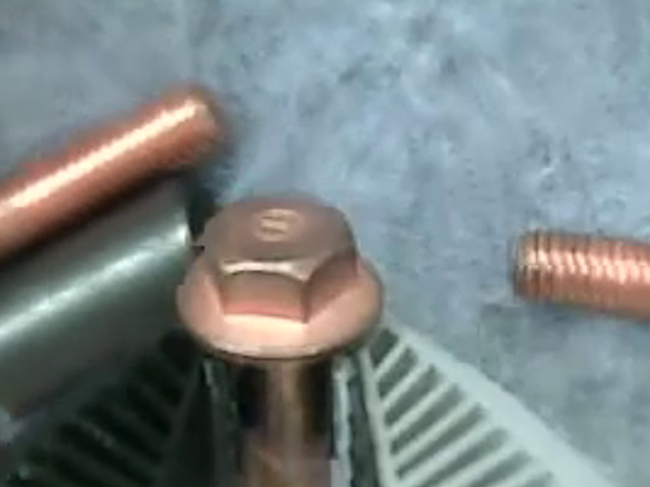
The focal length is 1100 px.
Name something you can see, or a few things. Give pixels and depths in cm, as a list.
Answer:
- copper bolt (281, 290): 10.9 cm

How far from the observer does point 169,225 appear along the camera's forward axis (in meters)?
0.13

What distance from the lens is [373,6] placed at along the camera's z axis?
0.13 m

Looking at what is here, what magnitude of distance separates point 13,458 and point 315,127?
5.4 cm

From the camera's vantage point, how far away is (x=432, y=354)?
4.60 inches

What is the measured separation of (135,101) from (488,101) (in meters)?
0.04

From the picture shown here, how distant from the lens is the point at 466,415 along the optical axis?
0.354 ft

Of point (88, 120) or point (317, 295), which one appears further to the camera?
point (88, 120)

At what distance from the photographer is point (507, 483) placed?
9.9 centimetres

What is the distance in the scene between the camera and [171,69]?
0.13m

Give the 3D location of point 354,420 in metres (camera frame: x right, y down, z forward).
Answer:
(0.003, 0.018, 0.117)

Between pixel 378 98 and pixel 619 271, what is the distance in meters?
0.04

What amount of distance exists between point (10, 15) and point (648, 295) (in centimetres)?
8.4

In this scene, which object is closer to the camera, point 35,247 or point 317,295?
point 317,295

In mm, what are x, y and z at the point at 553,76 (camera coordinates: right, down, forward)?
(27, -20, 130)

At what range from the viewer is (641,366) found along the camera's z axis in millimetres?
145

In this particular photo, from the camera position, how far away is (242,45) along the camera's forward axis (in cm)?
13.1
